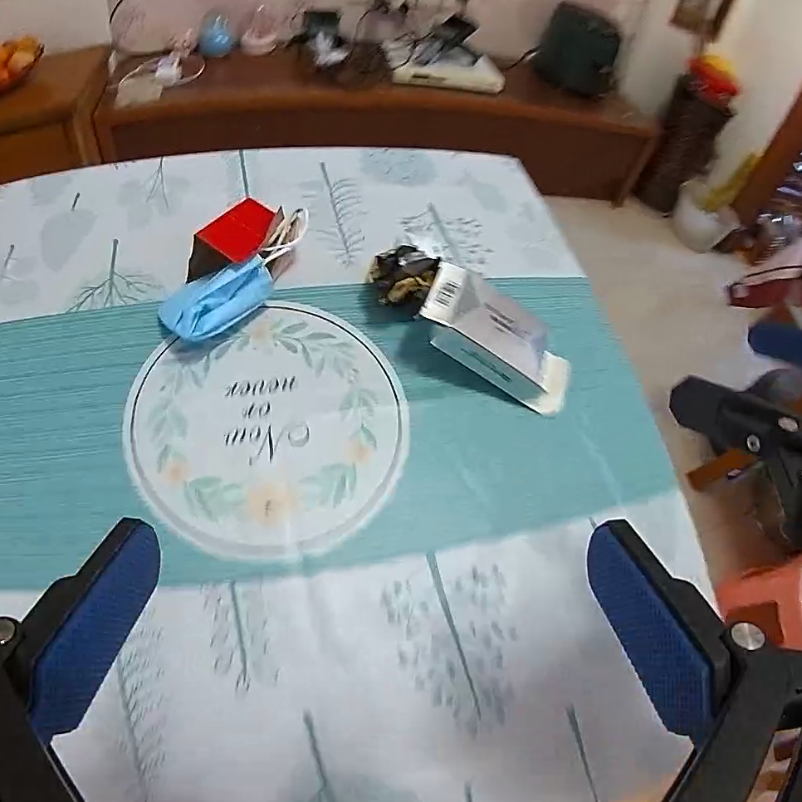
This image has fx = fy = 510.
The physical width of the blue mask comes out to 1.7 in.
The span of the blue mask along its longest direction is 3.6 in.
